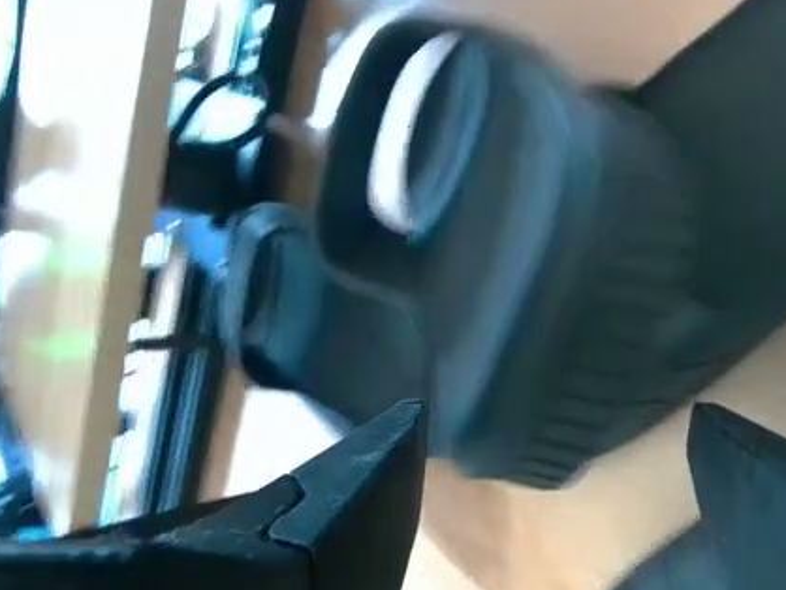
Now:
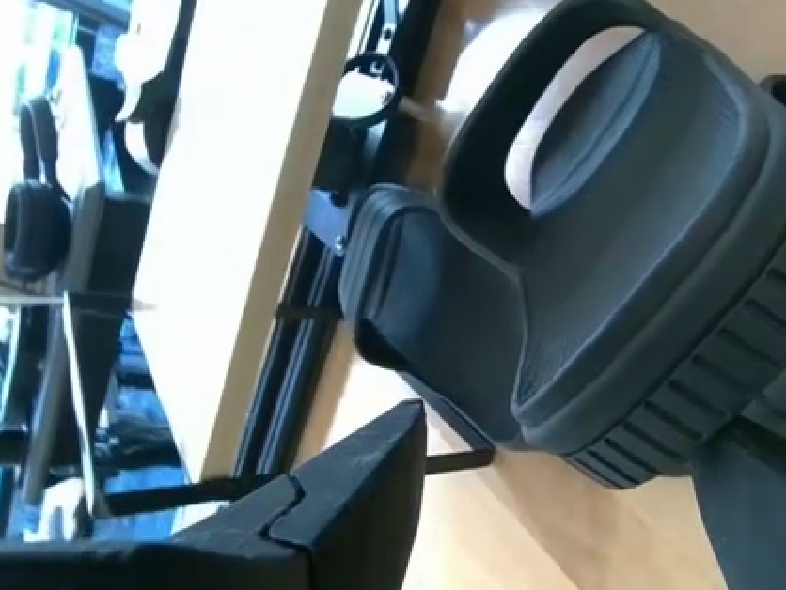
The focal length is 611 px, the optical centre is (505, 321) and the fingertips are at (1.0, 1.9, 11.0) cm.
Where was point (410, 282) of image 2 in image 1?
[295, 304]
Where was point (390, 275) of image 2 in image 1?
[276, 298]
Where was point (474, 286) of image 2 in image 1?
[356, 305]
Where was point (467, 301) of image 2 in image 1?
[349, 320]
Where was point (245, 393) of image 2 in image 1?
[107, 428]
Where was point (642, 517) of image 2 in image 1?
[532, 519]
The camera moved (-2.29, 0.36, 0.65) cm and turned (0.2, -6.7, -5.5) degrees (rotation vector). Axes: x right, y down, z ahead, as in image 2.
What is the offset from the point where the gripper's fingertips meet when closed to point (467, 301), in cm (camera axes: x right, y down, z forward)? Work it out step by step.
Match in image 1: (349, 320)
Lens distortion: small
Corrected for the turn = (349, 320) rotated by (-0.2, 6.7, 5.5) degrees = (424, 311)
Disparity in x = 424 - 467 = -43 px
Pixels from centre = 424 - 505 = -81 px
Depth = (focal length * move right - pixels from centre * move ahead) / disparity = (611 * (-2.29) - (-81) * 0.65) / (-43) = (-1399.19 - (-52.65)) / (-43) = -1346.54 / (-43) = 31.3 cm
Right of the camera = (x - centre x) * depth / focal length = (467 - 505) * 31.3 / 611 = -1.9 cm
Down from the camera = (y - centre y) * depth / focal length = (301 - 321) * 31.3 / 611 = -1.0 cm
From the fingertips = (right, down, depth) - fingertips = (-1.9, -1.0, 31.3) - (1.0, 1.9, 11.0) = (-2.9, -2.9, 20.3) cm
If I closed now, would that point be between the fingertips? no
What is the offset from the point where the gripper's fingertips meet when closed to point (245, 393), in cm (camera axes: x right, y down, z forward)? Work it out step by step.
Match in image 1: (107, 428)
Lens distortion: small
Corrected for the turn = (107, 428) rotated by (-0.2, 6.7, 5.5) degrees = (194, 390)
Disparity in x = 194 - 245 = -51 px
Pixels from centre = 194 - 505 = -311 px
Depth = (focal length * move right - pixels from centre * move ahead) / disparity = (611 * (-2.29) - (-311) * 0.65) / (-51) = (-1399.19 - (-202.15)) / (-51) = -1197.04 / (-51) = 23.5 cm
Right of the camera = (x - centre x) * depth / focal length = (245 - 505) * 23.5 / 611 = -10.0 cm
Down from the camera = (y - centre y) * depth / focal length = (393 - 321) * 23.5 / 611 = 2.8 cm
From the fingertips = (right, down, depth) - fingertips = (-10.0, 2.8, 23.5) - (1.0, 1.9, 11.0) = (-11.0, 0.9, 12.5) cm
If I closed now, would that point be between the fingertips? no
